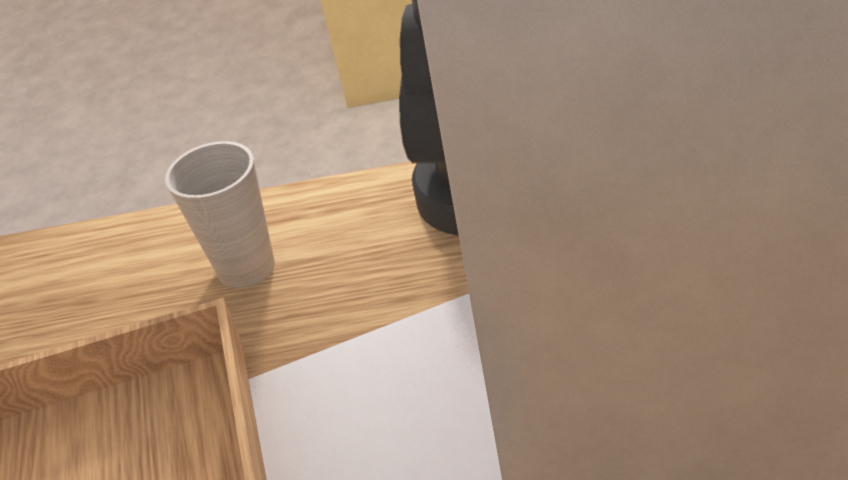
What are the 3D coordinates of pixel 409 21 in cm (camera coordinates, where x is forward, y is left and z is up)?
(81.4, 1.2, 17.7)

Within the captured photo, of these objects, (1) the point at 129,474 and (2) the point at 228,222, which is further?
(2) the point at 228,222

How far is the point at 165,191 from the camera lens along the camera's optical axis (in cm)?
260.8

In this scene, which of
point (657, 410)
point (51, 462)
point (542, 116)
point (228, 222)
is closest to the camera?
point (542, 116)

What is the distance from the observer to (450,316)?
0.815m

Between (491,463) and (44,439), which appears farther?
(44,439)

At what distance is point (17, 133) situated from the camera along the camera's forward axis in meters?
2.939

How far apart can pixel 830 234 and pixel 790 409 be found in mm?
125

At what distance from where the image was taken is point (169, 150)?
108.20 inches

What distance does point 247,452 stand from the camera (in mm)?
677

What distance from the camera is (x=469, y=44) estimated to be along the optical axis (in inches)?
15.29

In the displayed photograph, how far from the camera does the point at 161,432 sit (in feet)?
2.524

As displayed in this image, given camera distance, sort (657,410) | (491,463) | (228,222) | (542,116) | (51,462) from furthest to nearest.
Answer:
(228,222), (51,462), (491,463), (657,410), (542,116)

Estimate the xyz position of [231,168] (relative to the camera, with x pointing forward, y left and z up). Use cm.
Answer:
(86.5, 16.6, 6.2)

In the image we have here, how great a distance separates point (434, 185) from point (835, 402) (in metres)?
0.438

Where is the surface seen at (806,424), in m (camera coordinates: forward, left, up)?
(0.544, -0.207, -0.100)

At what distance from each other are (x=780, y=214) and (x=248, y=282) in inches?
21.12

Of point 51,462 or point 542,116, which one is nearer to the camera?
point 542,116

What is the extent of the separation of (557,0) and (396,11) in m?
2.268

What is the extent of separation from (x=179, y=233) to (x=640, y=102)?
2.091ft

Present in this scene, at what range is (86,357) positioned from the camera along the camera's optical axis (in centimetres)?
78.8

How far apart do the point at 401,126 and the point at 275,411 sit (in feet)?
0.831

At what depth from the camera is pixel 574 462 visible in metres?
0.568
